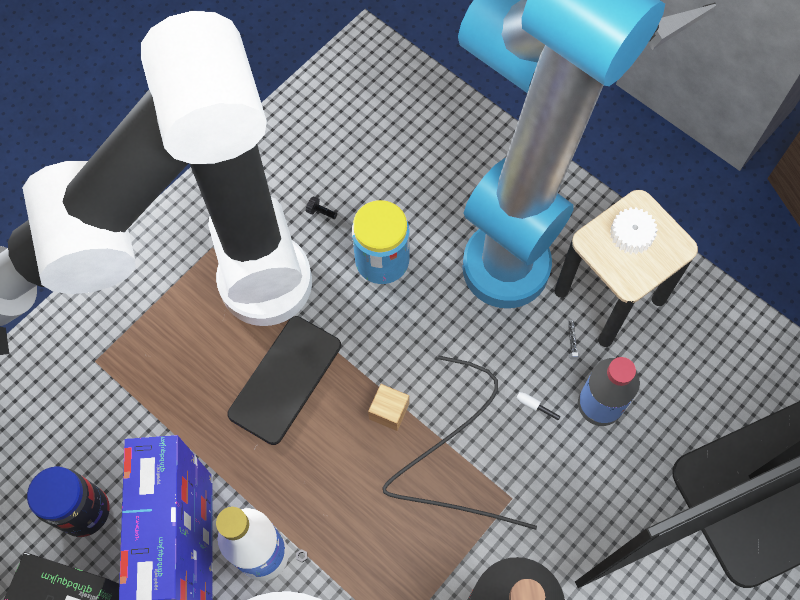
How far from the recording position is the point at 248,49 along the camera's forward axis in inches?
101.16

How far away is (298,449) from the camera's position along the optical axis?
1237mm

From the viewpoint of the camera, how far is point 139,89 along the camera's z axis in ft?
8.289

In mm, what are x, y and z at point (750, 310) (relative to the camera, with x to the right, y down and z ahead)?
(456, 14, 1301)

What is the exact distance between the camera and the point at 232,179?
39.00 inches

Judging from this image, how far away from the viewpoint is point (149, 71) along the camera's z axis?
2.903ft

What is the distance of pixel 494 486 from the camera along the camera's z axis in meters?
1.217

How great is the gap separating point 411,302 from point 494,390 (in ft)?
0.526

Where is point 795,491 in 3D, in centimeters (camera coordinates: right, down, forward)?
(47.6, 23.0, 120.2)

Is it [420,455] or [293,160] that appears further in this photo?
[293,160]

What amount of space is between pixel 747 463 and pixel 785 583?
0.144m

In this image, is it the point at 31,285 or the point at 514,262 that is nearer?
the point at 31,285

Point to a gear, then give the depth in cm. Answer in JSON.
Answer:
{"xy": [633, 231], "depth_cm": 114.9}

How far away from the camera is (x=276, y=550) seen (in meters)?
1.091

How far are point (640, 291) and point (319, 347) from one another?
40.8cm

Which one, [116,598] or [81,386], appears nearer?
[116,598]

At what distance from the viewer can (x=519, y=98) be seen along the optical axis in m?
2.507

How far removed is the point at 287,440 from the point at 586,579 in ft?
1.337
